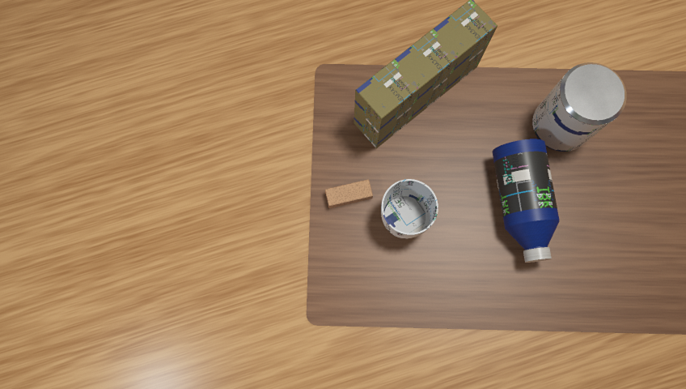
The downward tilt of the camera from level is 77 degrees.
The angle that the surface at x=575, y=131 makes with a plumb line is 0 degrees.
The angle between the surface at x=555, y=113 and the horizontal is 90 degrees.
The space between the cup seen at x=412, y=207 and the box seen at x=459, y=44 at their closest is 6.2 cm.
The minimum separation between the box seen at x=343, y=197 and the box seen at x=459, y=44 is 4.5 cm.
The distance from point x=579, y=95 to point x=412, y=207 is 23.0 cm.
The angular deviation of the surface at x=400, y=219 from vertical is 90 degrees.
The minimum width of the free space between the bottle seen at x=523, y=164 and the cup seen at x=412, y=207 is 8.2 cm.
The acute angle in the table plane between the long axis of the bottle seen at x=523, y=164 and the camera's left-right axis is 84 degrees.
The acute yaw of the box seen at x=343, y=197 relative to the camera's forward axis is 77 degrees.
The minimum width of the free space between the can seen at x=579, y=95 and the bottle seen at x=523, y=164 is 1.3 cm.
